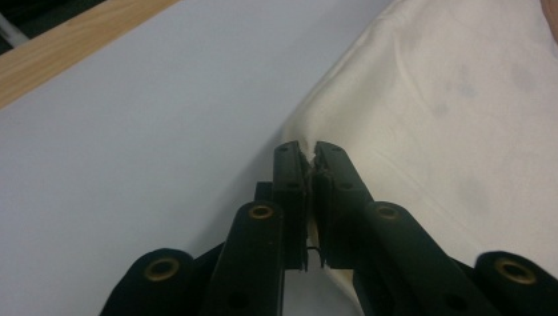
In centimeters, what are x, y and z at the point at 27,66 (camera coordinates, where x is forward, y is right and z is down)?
(25.8, -22.7, -8.3)

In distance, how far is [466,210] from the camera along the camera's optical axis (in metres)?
0.148

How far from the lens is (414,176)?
16.0 centimetres

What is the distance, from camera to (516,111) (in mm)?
187

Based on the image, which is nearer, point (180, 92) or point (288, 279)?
point (288, 279)

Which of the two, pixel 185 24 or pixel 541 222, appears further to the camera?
pixel 185 24

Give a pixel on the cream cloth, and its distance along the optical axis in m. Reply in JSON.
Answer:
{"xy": [424, 96], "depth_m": 0.188}

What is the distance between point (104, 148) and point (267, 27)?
0.159 m

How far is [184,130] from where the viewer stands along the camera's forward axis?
0.191 metres

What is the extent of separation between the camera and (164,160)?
180mm

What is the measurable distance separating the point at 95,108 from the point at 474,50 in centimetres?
27.9

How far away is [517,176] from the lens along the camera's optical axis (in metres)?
0.165

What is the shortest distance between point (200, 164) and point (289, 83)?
0.088 metres

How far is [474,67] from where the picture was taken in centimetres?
20.4

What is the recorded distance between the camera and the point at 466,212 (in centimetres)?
14.7

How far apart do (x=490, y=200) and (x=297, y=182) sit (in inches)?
5.15

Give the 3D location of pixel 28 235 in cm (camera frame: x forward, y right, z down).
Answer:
(15.6, -13.7, 4.2)

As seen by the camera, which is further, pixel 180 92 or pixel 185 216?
pixel 180 92
